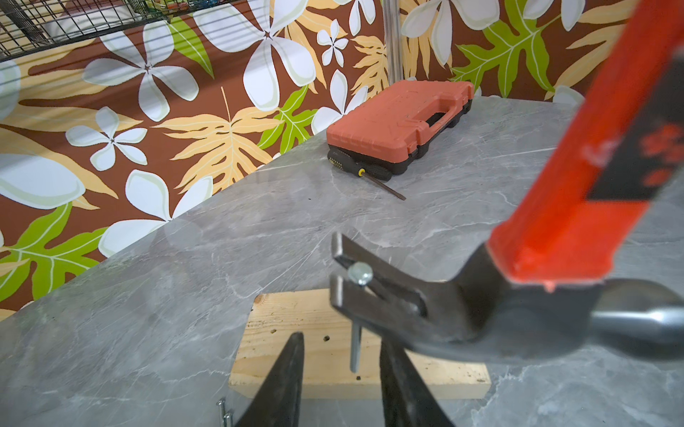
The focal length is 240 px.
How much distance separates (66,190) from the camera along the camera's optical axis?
387 millimetres

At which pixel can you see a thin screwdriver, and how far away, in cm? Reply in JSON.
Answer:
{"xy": [373, 177], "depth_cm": 42.3}

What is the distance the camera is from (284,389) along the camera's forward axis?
2.62 inches

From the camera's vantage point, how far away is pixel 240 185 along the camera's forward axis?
0.52m

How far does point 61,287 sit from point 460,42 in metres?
0.95

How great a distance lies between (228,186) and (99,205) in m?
0.21

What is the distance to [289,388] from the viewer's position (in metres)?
0.07

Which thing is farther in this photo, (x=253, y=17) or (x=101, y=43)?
(x=253, y=17)

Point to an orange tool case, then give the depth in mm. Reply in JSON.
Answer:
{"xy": [399, 121], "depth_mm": 429}

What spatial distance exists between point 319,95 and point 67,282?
0.62 meters

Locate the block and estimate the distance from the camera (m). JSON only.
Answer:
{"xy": [297, 318], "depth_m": 0.226}

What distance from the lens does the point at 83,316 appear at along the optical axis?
13.66 inches

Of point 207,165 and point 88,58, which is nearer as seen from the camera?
point 88,58

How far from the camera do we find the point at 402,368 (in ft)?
0.24

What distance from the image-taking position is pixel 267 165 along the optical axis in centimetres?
56.2

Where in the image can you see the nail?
[355, 345]

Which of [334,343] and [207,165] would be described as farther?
[207,165]

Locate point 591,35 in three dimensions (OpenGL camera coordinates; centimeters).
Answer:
(46.0, 30.2, -44.0)

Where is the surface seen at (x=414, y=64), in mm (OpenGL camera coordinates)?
(223, 414, -725)

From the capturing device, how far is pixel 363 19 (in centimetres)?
64.2

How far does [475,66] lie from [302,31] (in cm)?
43.2
